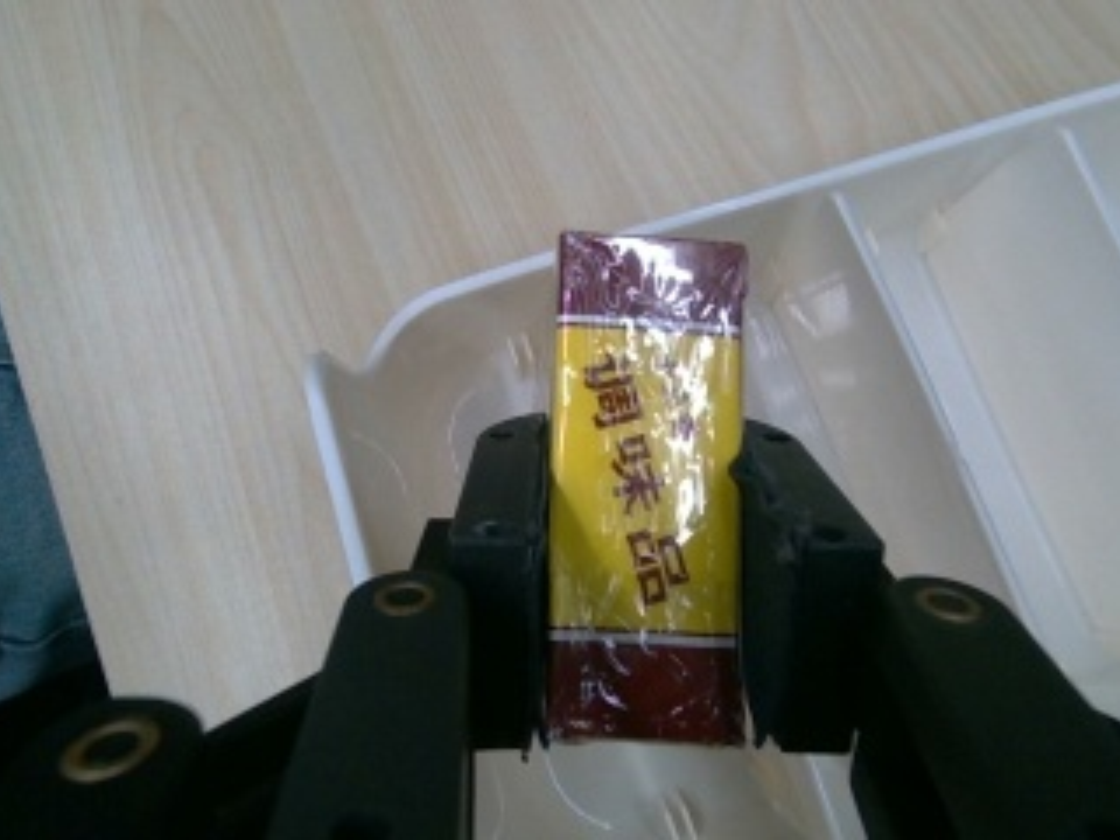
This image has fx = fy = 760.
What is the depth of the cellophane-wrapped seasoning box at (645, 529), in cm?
9.2
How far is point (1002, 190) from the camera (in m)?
0.19
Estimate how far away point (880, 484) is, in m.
0.21
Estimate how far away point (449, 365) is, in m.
0.20
